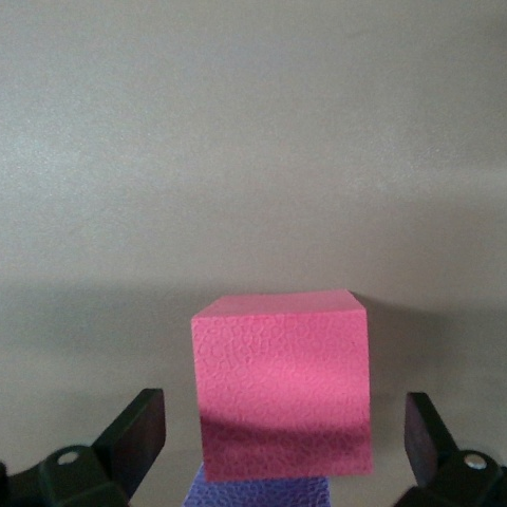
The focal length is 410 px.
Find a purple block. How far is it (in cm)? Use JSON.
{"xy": [257, 492], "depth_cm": 16.3}
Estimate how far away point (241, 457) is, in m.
0.14
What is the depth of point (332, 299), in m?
0.17
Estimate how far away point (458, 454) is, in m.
0.11
